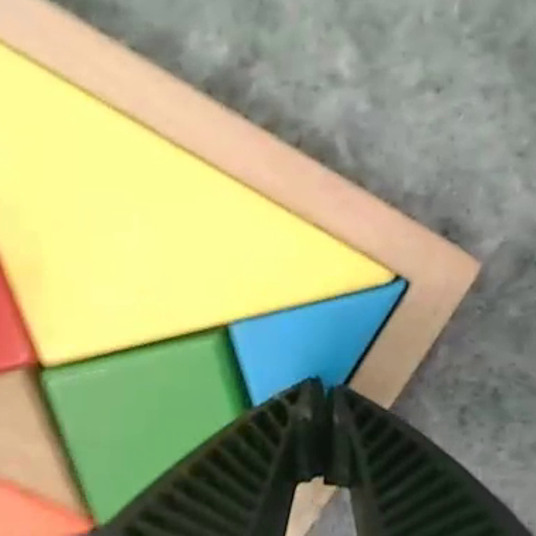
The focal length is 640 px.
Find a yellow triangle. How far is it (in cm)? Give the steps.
Pixel: (130, 243)
Edge pixels: (33, 334), (152, 131)
Size in pixels = sqrt((152 - 33)^2 + (334 - 131)^2) = 235 px
Actual size ≈ 4.7 cm
Depth = focal length * actual size / size in pixels = 640 * 4.7 / 235 = 12.8 cm
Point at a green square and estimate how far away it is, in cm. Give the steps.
Pixel: (134, 408)
Edge pixels: (67, 448), (243, 390)
Size in pixels = sqrt((243 - 67)^2 + (448 - 390)^2) = 185 px
Actual size ≈ 3.8 cm
Depth = focal length * actual size / size in pixels = 640 * 3.8 / 185 = 13.1 cm
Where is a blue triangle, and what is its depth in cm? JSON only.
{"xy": [316, 340], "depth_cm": 12.9}
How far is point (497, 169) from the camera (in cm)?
12.5
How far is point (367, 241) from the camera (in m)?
0.122
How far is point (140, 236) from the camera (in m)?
0.123
